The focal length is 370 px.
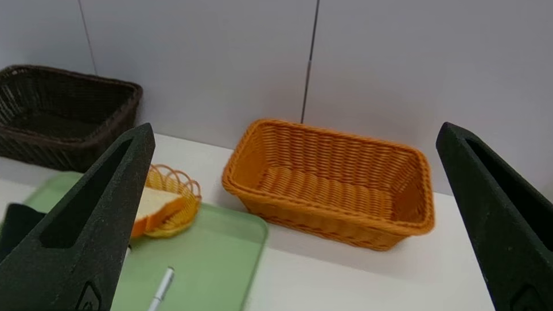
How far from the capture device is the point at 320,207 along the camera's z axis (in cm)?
48.7

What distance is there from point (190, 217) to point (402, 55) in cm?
37.7

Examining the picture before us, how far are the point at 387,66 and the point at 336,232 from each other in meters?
0.251

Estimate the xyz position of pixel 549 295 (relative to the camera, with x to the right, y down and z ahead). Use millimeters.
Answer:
(51, 26, 71)

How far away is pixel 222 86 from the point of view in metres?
0.640

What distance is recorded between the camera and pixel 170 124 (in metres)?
0.724

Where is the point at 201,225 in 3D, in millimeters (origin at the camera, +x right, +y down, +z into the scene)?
(-113, 104, 552)

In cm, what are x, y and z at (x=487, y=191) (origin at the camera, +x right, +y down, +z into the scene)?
(5.1, 0.9, 9.2)

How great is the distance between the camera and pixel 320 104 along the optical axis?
616mm

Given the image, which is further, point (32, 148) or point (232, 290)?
point (32, 148)

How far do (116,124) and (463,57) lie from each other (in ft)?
1.724

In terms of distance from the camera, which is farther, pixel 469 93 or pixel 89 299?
pixel 469 93

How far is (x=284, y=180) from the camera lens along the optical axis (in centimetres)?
64.1

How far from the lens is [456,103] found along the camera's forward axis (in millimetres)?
560

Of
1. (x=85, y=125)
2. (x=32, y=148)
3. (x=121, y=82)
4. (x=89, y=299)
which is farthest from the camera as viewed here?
(x=85, y=125)

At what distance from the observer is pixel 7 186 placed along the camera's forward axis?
22.88 inches

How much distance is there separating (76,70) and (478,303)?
0.765 meters

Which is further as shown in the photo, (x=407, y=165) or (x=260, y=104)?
(x=260, y=104)

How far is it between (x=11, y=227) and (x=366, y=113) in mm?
536

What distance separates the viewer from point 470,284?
509 mm

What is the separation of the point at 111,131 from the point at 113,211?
54.6cm

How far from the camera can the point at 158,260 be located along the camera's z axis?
1.636ft

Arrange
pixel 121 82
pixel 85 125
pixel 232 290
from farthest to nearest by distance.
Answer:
pixel 85 125 → pixel 121 82 → pixel 232 290
